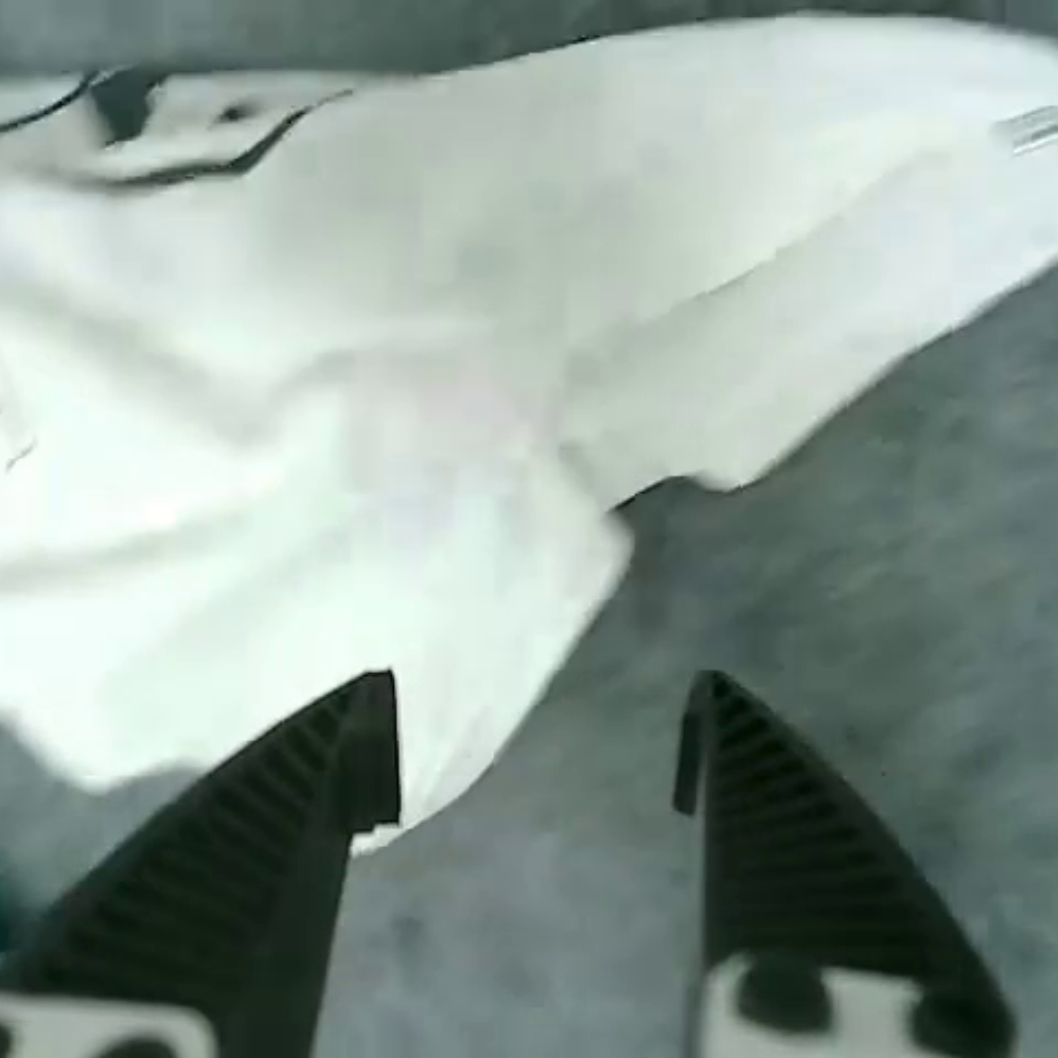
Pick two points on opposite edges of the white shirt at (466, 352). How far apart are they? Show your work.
Real size ≈ 16.8 cm
Endpoints: (446, 72), (495, 752)
Size in the image = √((495 - 446)² + (752 - 72)²) = 682 px
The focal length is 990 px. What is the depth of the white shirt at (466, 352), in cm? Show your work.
Distance = focal length · real size / size in the image = 990 · 16.8 / 682 = 24.4 cm
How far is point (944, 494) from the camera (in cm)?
23.4
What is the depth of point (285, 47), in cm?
24.3
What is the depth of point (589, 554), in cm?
24.3
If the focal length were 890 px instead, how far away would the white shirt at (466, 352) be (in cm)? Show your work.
Distance = focal length · real size / size in the image = 890 · 16.8 / 682 = 21.9 cm
